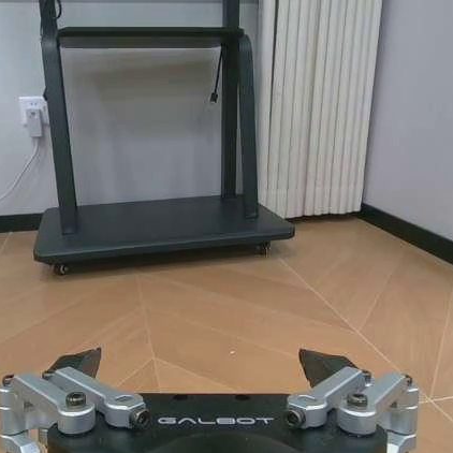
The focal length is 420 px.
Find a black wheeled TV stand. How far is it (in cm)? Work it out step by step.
Pixel: (76, 233)
Edge pixels: (164, 27), (164, 251)
Size in the image = 251 - 27 = 224 px
Actual size: about 56.1 cm
Distance from the camera = focal length * actual size / size in the image = 420 * 56.1 / 224 = 105.2 cm
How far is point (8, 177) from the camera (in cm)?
138.6
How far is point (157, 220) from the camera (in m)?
1.240
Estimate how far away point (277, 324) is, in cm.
85.2
